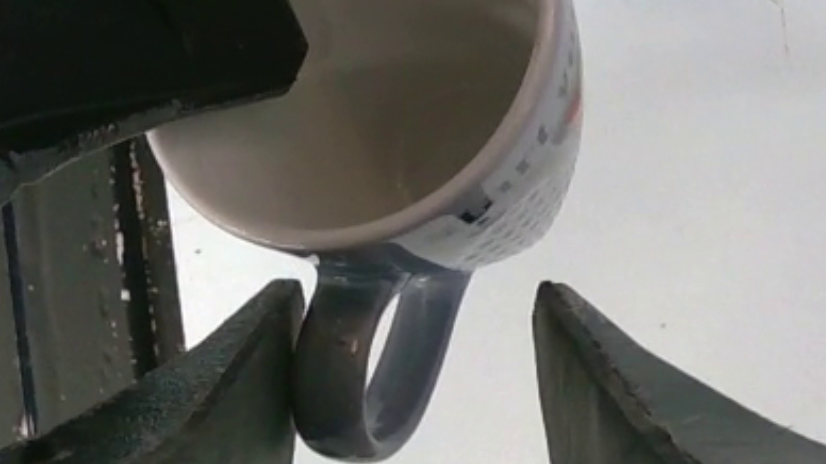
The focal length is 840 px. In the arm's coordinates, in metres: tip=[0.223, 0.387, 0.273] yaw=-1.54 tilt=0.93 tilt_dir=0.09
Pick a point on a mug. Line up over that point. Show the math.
Mug: pixel (411, 162)
Where the gripper would land: (422, 295)
Gap right in the image ≈ -0.005 m
Gap up in the image ≈ 0.026 m
Image right, in the arm's axes = (cos(yaw), sin(yaw)) = (cos(-1.54), sin(-1.54)) = (0.031, -1.000)
Image up, in the arm's axes = (-sin(yaw), cos(yaw)) = (1.000, 0.031)
Move = gap right × image right + gap up × image up = -0.005 × (0.031, -1.000) + 0.026 × (1.000, 0.031) = (0.026, 0.006) m
New position = tip + move = (0.223, 0.387) + (0.026, 0.006) = (0.249, 0.393) m
Length of the move = √(0.026² + 0.006²) = 0.027 m
Lined up before the move (within 0.02 m)? 0.027 ≥ 0.02, so no
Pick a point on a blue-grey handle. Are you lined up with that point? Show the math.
Blue-grey handle: pixel (356, 418)
Where the gripper would land: (422, 295)
Gap right in the image ≈ -0.009 m
Gap up in the image ≈ -0.020 m
Image right, in the arm's axes = (cos(yaw), sin(yaw)) = (cos(-1.54), sin(-1.54)) = (0.031, -1.000)
Image up, in the arm's axes = (-sin(yaw), cos(yaw)) = (1.000, 0.031)
Move = gap right × image right + gap up × image up = -0.009 × (0.031, -1.000) + (-0.020) × (1.000, 0.031) = (-0.020, 0.008) m
New position = tip + move = (0.223, 0.387) + (-0.020, 0.008) = (0.203, 0.395) m
Length of the move = √((-0.020)² + 0.008²) = 0.022 m
Lined up (within 0.02 m)? 0.022 ≥ 0.02, so no
